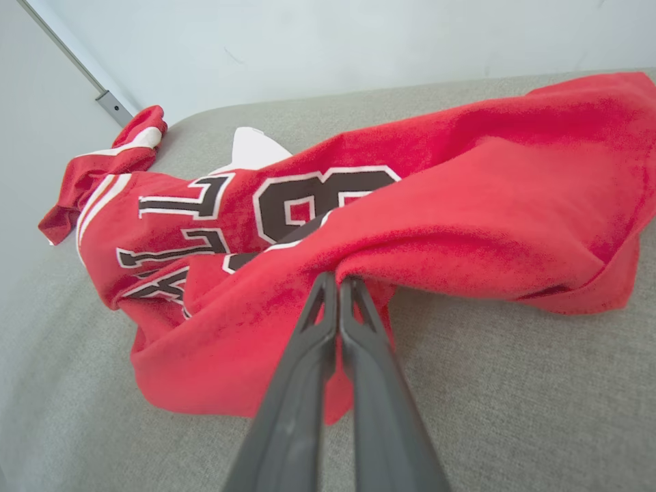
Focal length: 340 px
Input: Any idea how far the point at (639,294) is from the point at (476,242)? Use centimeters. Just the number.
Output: 7.9
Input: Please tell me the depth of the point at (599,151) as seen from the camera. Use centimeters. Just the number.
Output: 14.0
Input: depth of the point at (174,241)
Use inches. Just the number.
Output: 6.9
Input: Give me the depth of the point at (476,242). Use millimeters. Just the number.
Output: 103
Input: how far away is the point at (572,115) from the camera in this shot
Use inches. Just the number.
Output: 5.6
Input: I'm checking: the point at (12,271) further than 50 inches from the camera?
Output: No
